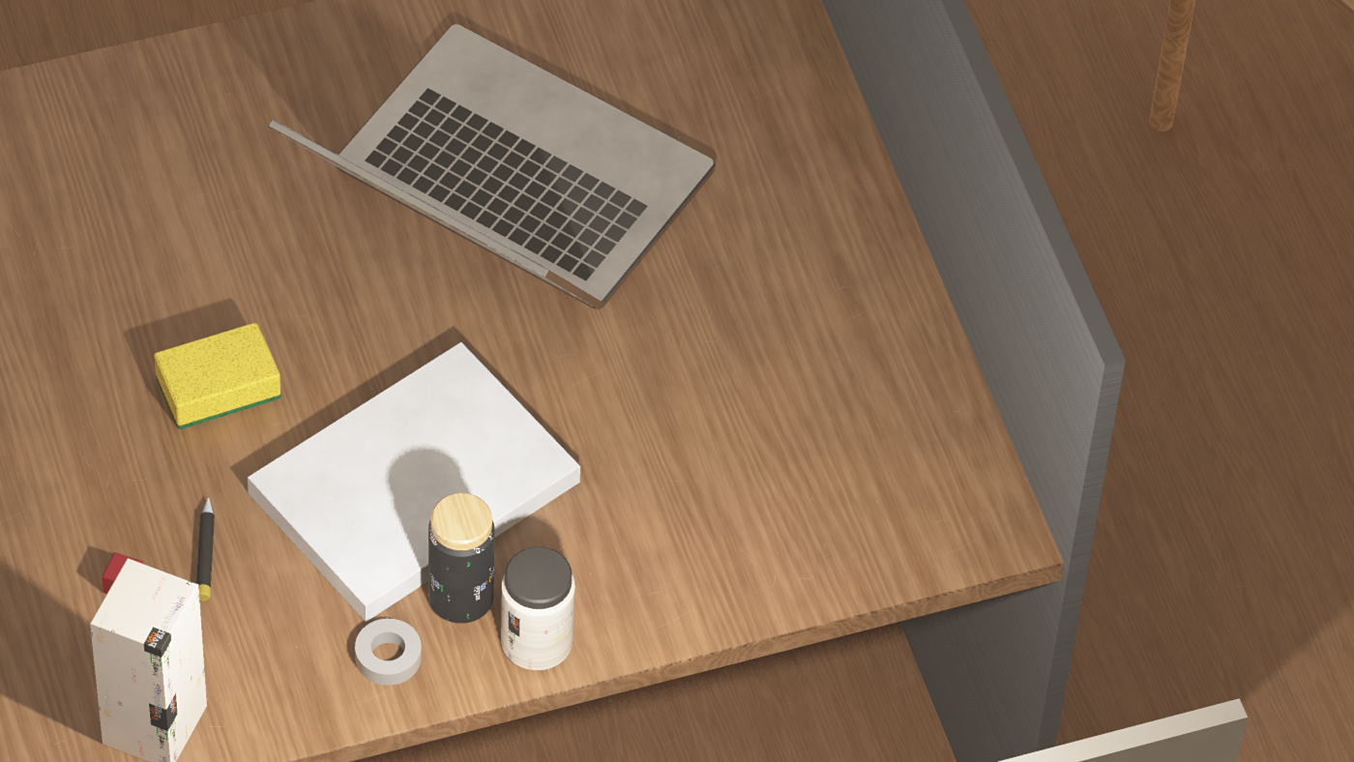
Q1. how far between the box near (402, 471) and the sponge near (218, 375)
[a] 0.36 metres [b] 0.21 metres
A1. b

Q2. I want to know how far the laptop near (523, 165) is from the camera.
[a] 5.22 metres [b] 10.11 metres [c] 19.56 metres [d] 2.70 metres
A2. a

Q3. Tell me the distance from the viewpoint to the box near (402, 471).
[a] 10.08 metres [b] 4.99 metres [c] 2.47 metres
A3. b

Q4. the depth at the sponge near (218, 375)?
[a] 7.48 metres [b] 11.13 metres [c] 5.03 metres [d] 16.56 metres
A4. c

Q5. What's the camera's distance to the surface at (1280, 661)?
[a] 5.66 metres [b] 3.84 metres
A5. a

